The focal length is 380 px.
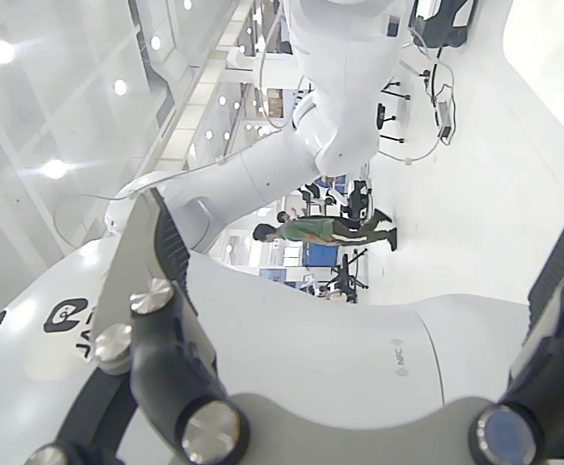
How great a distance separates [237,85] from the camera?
546.1 centimetres

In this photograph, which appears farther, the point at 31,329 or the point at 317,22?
the point at 31,329

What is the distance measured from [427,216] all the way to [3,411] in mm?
2805

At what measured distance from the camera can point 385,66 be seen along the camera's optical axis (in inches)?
12.54

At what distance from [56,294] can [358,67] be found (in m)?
0.379

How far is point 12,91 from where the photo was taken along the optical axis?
349.7 centimetres

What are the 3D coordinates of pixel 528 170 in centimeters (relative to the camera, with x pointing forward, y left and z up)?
(150.6, -115.1, 27.4)

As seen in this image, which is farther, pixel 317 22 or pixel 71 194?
pixel 71 194

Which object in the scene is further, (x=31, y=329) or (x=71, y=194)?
(x=71, y=194)

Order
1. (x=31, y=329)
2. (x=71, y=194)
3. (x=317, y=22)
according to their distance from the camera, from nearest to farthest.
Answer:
(x=317, y=22), (x=31, y=329), (x=71, y=194)

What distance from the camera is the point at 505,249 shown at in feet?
5.596

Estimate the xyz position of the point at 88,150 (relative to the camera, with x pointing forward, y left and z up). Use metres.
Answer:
(4.322, 1.912, 0.902)

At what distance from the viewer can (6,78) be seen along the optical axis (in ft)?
11.271

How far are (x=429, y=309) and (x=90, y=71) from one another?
4.601 meters

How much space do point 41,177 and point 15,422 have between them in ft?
13.368

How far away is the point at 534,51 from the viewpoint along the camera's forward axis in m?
0.449

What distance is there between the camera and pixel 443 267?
8.218 feet

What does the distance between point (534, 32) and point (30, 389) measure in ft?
2.328

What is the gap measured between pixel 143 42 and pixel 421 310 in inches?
207.81

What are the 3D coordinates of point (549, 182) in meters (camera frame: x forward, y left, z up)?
(1.366, -1.143, 0.195)

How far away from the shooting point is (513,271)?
163.8cm

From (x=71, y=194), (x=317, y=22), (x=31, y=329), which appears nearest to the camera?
(x=317, y=22)

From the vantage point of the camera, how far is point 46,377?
0.393 meters
